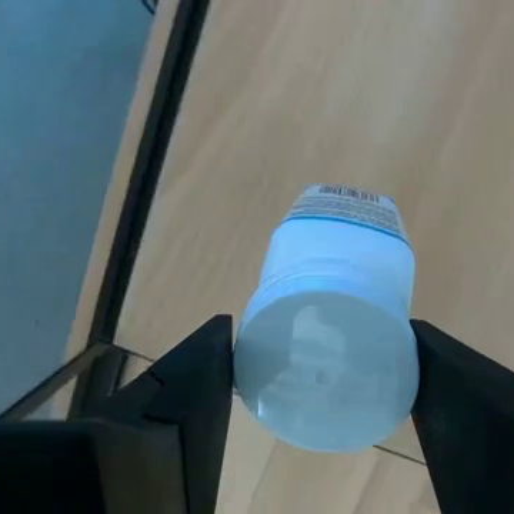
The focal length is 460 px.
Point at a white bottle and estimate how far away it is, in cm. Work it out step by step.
Pixel: (324, 350)
Edge pixels: (243, 317), (407, 317)
Size in the image = 407 - 243 = 164 px
Actual size ~ 3.3 cm
Distance from the camera = focal length * actual size / size in the image = 460 * 3.3 / 164 = 9.3 cm
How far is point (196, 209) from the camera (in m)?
0.207
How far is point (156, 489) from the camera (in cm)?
4.8
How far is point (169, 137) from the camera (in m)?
0.206
